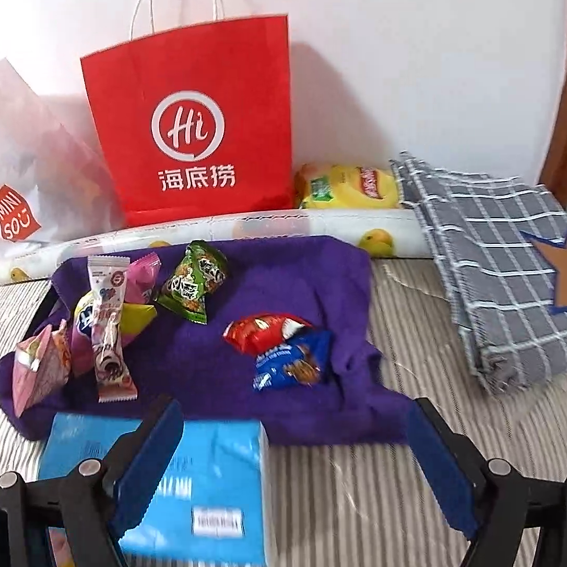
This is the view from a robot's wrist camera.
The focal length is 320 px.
Rotate this picture by 180°. Which side is the blue pouch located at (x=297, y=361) on relative to the pale pink packet located at (x=106, y=271), right or left?
A) right
B) left
B) left

Would denying that the pale pink packet located at (x=106, y=271) is to the right of the blue pouch be a mistake?
A) yes
B) no
B) no

